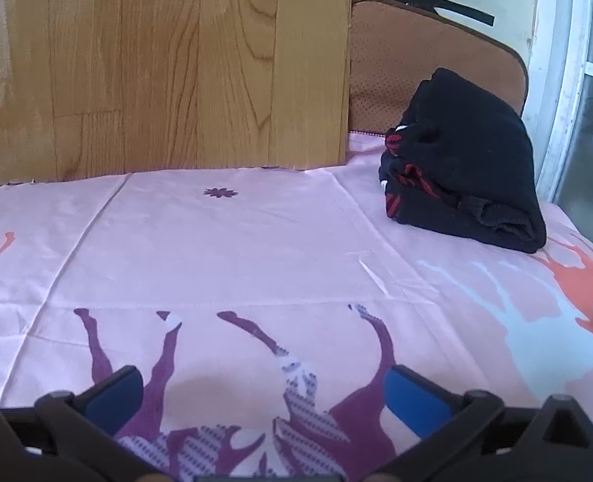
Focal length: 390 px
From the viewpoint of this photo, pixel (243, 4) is 38.8 centimeters away.
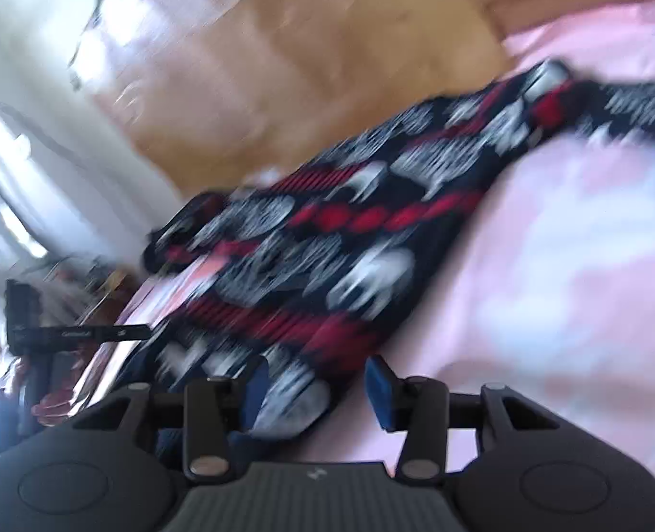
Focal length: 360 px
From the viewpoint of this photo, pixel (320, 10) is 44.8 centimeters away.
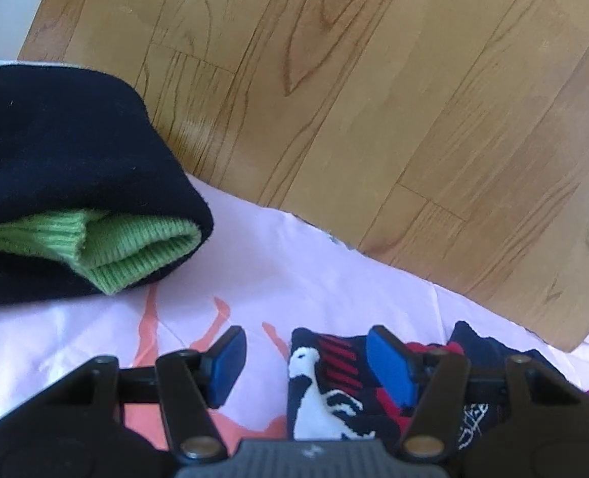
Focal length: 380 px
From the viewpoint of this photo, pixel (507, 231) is 36.1 centimeters away.
